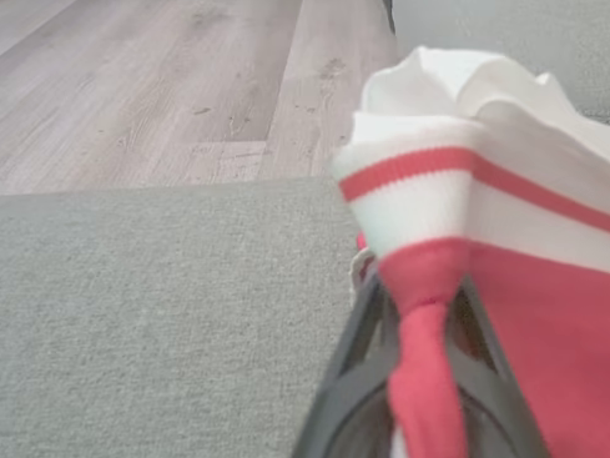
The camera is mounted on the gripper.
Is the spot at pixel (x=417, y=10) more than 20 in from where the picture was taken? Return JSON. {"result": true}
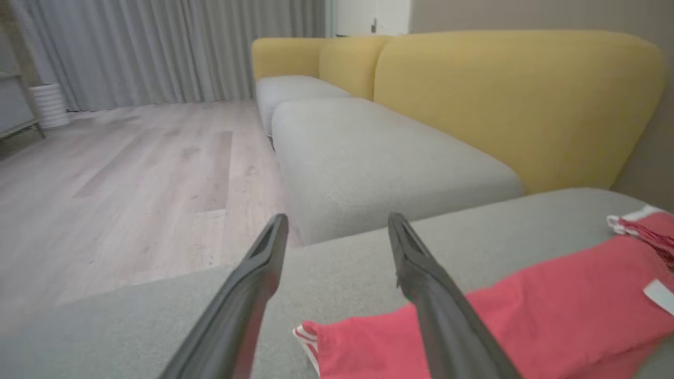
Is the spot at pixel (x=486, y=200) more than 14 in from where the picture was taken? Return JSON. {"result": true}
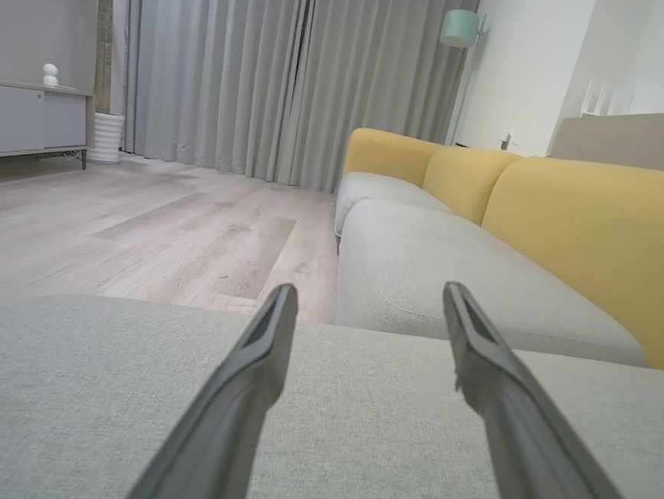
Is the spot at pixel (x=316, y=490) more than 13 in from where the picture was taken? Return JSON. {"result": false}
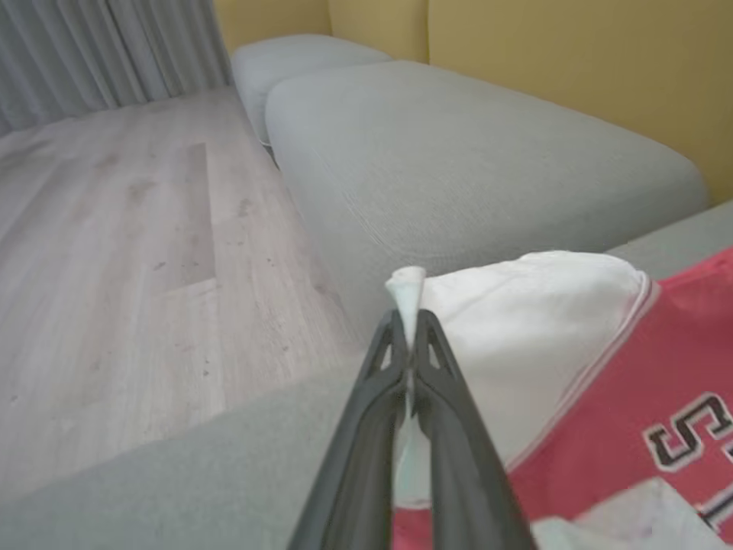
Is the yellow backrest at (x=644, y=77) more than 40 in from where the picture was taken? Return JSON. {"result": false}
